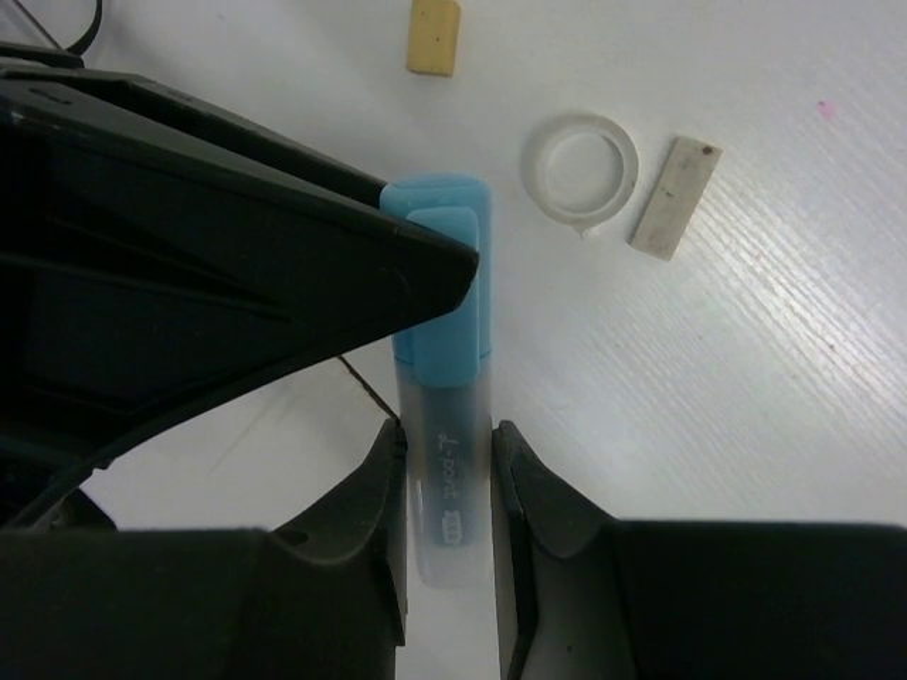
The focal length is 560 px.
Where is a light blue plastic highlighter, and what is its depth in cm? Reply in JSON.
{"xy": [442, 354], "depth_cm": 12.8}
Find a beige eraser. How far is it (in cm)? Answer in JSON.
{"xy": [432, 20], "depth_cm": 26.3}
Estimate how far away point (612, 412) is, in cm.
29.4
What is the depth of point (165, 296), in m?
0.099
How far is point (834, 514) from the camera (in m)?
0.275
